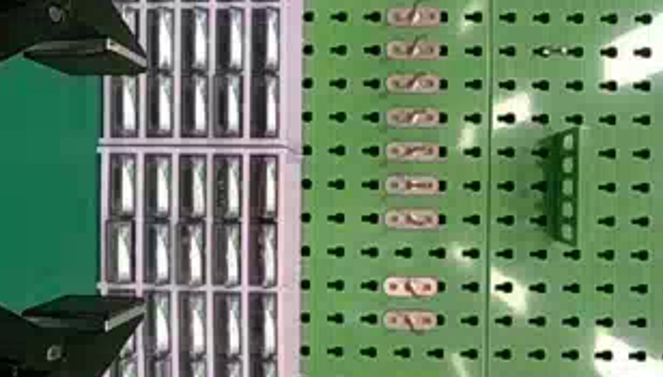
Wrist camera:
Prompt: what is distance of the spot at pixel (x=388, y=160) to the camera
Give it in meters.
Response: 0.687m

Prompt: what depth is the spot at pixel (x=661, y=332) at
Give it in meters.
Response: 0.664m

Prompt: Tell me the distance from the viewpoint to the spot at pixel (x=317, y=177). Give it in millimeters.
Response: 694mm

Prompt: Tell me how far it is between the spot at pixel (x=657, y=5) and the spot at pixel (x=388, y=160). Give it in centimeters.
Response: 45.7cm

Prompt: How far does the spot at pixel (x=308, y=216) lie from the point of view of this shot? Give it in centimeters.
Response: 70.2cm

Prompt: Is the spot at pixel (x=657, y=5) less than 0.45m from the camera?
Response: no

